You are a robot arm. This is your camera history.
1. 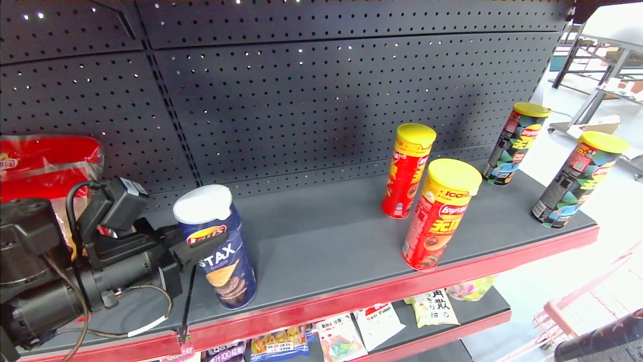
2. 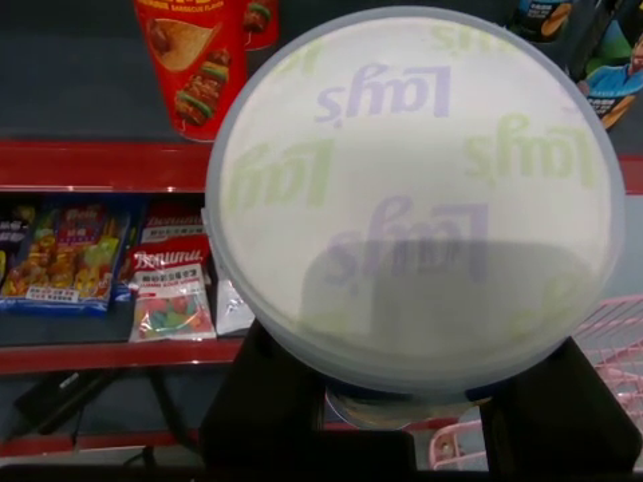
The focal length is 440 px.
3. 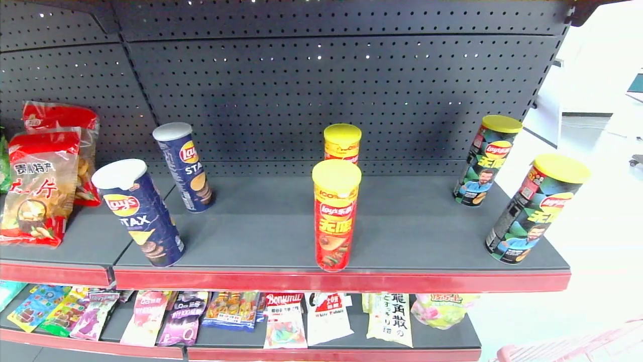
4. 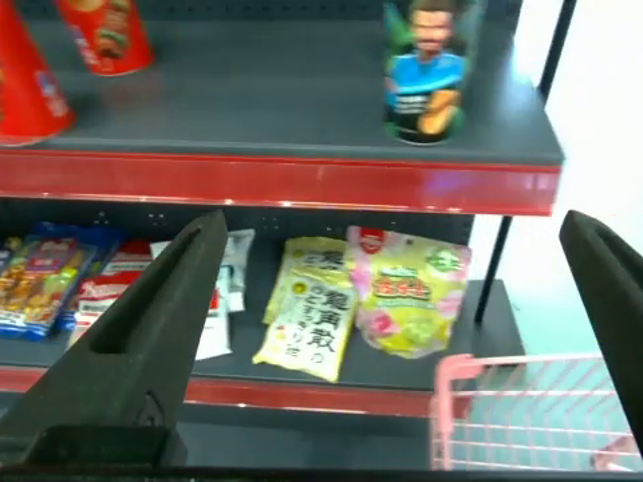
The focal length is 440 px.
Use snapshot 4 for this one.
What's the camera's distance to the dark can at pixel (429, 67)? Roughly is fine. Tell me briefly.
303 mm.
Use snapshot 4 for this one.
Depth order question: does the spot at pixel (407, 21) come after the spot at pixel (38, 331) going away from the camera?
No
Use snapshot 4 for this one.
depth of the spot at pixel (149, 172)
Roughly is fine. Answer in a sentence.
The spot at pixel (149, 172) sits about 375 mm away.
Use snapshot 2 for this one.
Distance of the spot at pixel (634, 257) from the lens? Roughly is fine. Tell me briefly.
Estimated at 1443 mm.
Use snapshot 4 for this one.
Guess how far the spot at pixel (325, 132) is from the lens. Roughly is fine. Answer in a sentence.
That's 370 mm.
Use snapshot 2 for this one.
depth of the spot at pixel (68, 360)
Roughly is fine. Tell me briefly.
About 708 mm.
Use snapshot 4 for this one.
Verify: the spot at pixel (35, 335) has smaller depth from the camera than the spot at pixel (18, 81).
No
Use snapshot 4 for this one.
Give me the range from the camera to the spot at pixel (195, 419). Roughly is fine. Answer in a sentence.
It's 1044 mm away.
